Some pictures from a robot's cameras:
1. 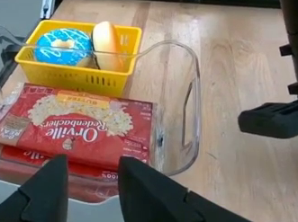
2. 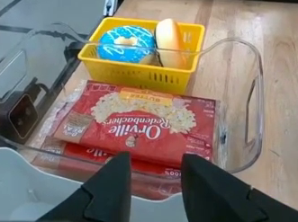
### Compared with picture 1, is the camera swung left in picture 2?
yes

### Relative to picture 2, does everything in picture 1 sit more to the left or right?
left

